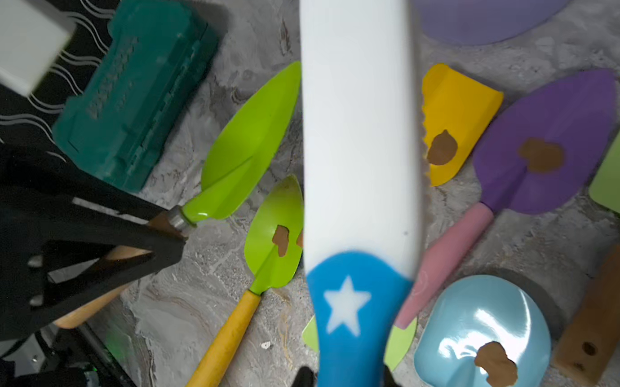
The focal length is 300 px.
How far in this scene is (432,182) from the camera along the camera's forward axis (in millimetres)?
237

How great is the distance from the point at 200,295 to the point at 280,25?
31.3cm

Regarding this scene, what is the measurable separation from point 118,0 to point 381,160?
65.1 centimetres

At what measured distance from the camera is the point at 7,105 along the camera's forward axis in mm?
494

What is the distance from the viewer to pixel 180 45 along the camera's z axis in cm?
40.4

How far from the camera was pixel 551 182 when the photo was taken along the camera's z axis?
196 millimetres

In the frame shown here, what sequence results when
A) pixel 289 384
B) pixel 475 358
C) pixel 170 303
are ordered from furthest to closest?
pixel 170 303
pixel 289 384
pixel 475 358

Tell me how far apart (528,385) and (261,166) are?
0.676 ft

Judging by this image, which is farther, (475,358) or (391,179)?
(475,358)

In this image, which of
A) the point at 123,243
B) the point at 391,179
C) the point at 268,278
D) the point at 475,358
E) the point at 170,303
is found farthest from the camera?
the point at 170,303

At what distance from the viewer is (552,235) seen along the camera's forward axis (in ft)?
0.623

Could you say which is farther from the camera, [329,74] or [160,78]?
[160,78]

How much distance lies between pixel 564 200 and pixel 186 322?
1.198 ft

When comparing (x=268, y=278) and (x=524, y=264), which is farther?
(x=268, y=278)

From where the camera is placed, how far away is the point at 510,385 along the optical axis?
0.175 meters

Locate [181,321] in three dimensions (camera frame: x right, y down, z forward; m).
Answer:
(-0.139, 0.132, 0.341)

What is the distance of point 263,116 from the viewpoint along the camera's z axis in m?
0.197

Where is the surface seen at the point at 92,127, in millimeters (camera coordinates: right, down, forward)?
(-279, -78, 435)

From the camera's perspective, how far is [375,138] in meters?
0.073

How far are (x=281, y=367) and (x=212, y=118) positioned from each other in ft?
0.951

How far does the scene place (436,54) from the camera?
27.3cm

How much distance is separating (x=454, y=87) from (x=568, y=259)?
14.5 centimetres

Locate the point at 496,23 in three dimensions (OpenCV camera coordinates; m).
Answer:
(0.143, -0.121, 0.222)
